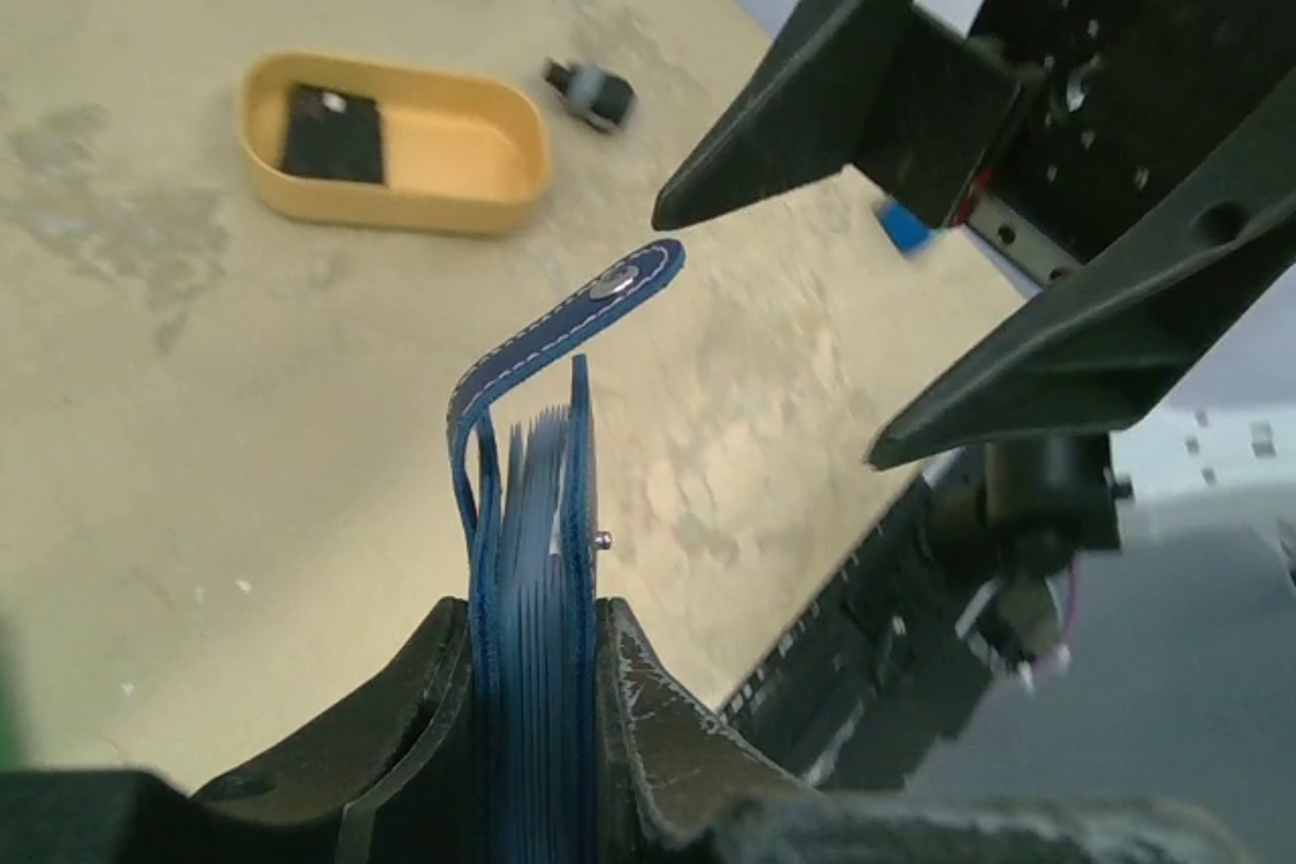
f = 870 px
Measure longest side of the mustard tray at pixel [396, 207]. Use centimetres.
19.2 cm
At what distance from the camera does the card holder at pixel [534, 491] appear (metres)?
0.131 m
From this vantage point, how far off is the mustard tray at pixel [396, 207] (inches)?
20.9 in
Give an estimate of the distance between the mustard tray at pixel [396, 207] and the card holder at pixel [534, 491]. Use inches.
17.5 in
